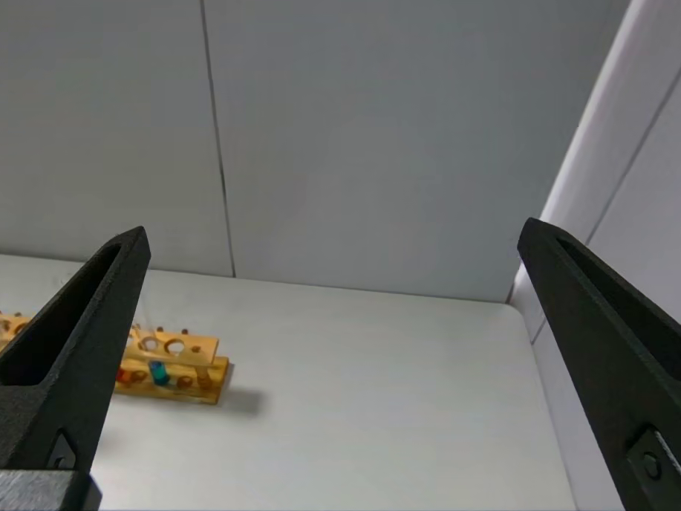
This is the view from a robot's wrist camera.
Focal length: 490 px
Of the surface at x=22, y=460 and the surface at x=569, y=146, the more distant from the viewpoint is the surface at x=569, y=146.
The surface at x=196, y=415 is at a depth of 554 mm.
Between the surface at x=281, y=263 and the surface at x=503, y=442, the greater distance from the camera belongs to the surface at x=281, y=263.
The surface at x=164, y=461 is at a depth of 510 mm.
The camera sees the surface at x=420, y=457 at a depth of 541 mm.
